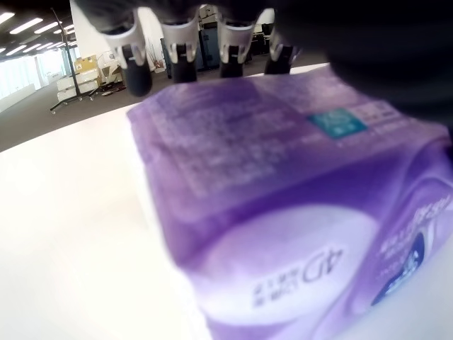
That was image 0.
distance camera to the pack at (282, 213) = 4 cm.
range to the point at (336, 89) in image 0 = 7 cm.
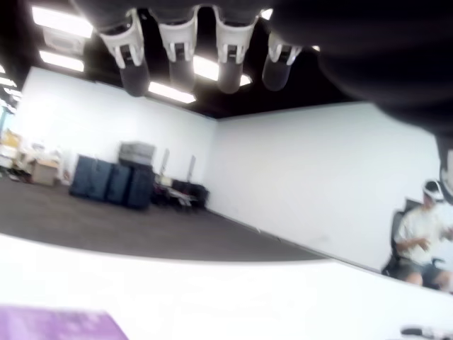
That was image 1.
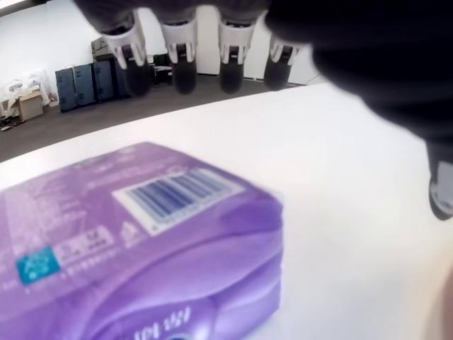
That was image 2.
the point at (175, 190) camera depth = 9 cm.
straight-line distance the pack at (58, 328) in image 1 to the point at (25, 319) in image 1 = 2 cm.
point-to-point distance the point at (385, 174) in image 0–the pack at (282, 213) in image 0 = 2 cm.
